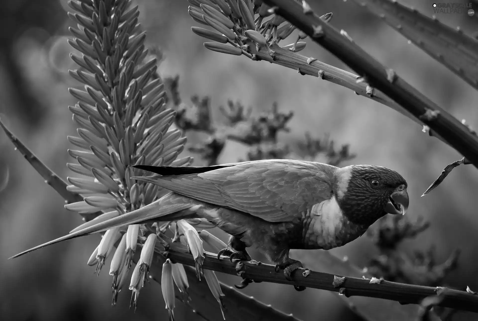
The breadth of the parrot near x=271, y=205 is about 78 millimetres.
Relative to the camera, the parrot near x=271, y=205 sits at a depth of 412 millimetres.
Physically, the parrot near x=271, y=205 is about 275 millimetres in length.
